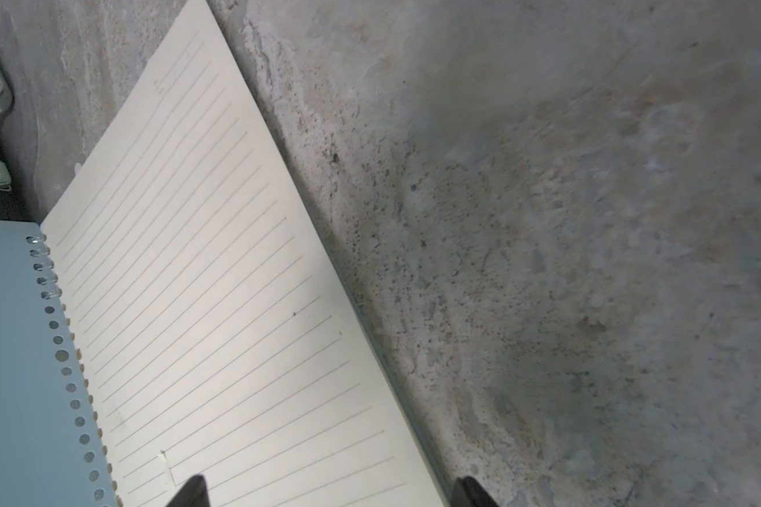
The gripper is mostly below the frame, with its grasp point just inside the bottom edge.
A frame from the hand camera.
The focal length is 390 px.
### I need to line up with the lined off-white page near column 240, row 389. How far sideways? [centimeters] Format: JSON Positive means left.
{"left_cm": 3.8}

